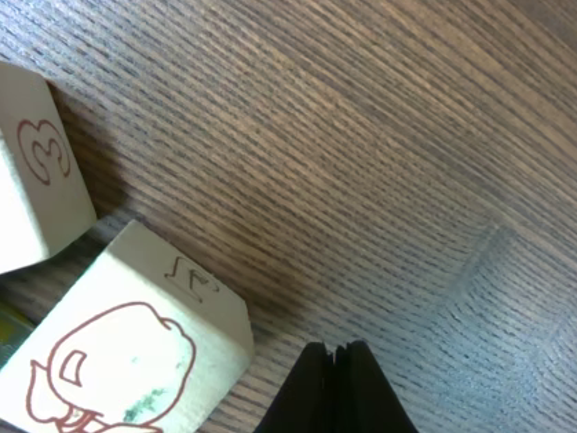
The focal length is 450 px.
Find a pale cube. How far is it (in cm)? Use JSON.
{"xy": [132, 360], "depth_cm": 6.9}
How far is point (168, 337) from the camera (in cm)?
7.0
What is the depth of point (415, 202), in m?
0.109
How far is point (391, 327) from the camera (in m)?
0.113
